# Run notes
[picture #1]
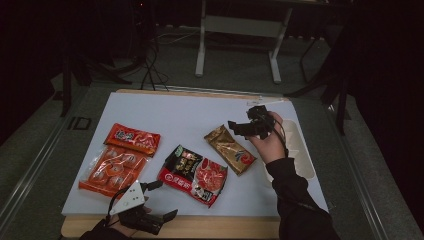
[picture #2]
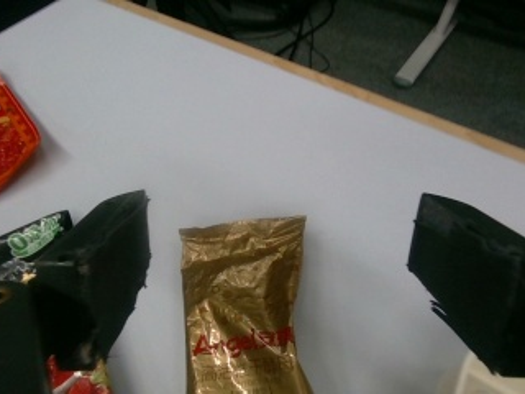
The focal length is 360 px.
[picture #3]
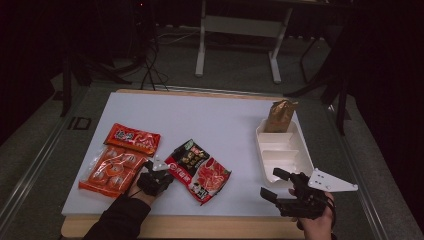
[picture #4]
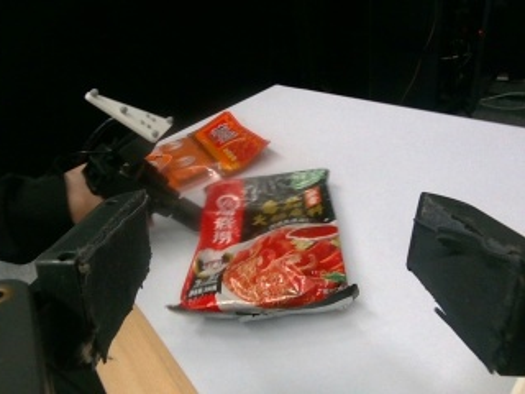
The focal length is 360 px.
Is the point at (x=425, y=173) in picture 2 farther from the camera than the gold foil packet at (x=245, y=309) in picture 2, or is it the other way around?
The point at (x=425, y=173) in picture 2.

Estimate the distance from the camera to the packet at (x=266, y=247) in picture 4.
321 millimetres.

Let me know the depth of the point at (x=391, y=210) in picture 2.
301 millimetres.

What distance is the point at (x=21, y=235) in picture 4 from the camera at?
342 millimetres.

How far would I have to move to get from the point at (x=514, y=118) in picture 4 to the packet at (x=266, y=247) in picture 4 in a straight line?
1861 millimetres.

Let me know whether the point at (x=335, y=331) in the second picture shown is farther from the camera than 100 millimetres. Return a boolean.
True

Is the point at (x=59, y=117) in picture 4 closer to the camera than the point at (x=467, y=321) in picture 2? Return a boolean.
False

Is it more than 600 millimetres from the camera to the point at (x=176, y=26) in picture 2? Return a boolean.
False

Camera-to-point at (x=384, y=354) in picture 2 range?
239 millimetres.

